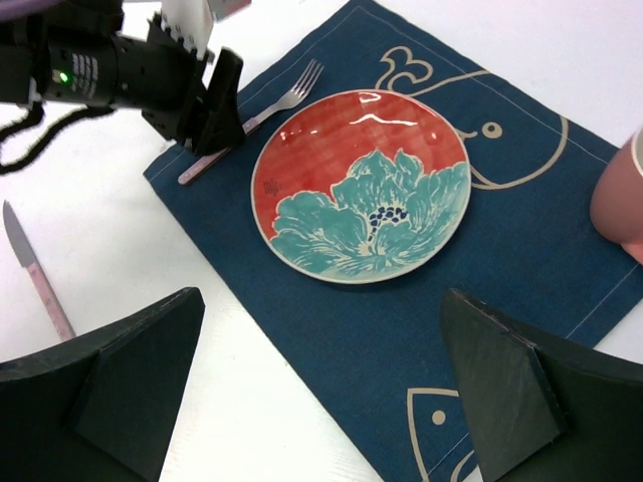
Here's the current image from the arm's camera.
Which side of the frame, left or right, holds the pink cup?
right
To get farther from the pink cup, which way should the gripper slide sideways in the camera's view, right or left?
left
